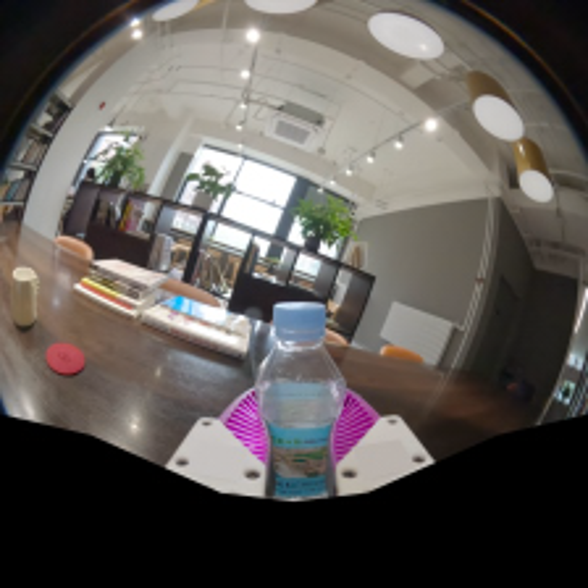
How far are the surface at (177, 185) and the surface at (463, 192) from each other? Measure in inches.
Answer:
Straight line: 262.7 in.
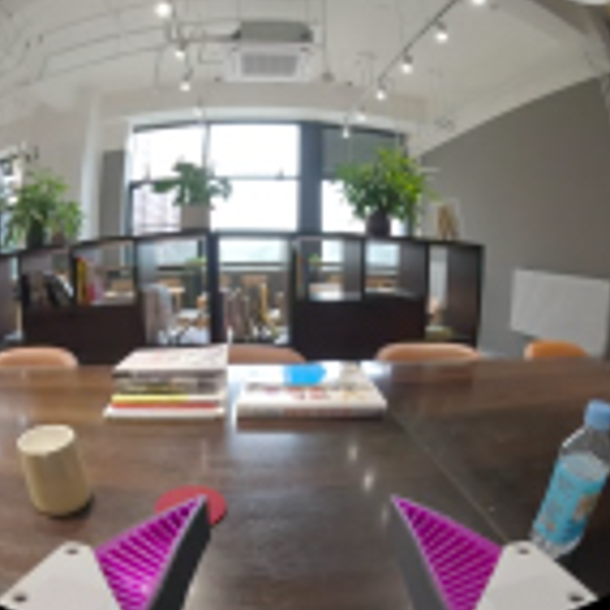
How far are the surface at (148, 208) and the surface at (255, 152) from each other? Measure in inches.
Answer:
Straight line: 81.3 in.
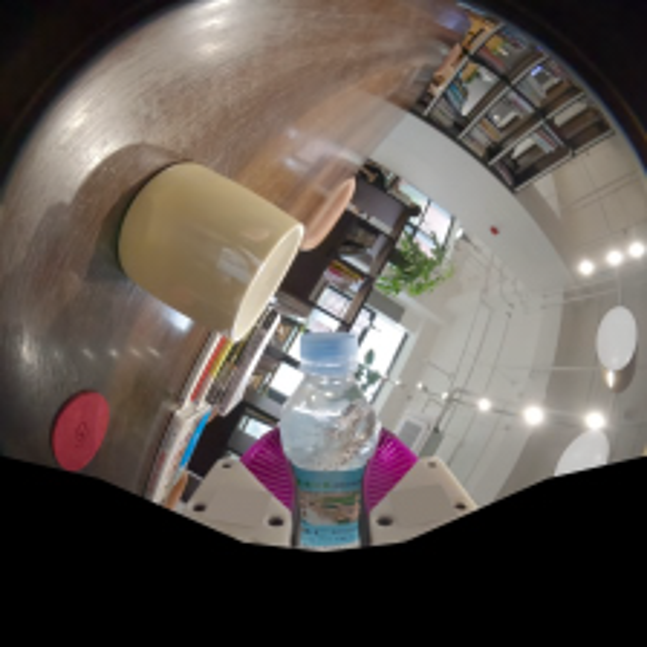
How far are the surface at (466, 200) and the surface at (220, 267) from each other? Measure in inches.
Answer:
Straight line: 126.4 in.
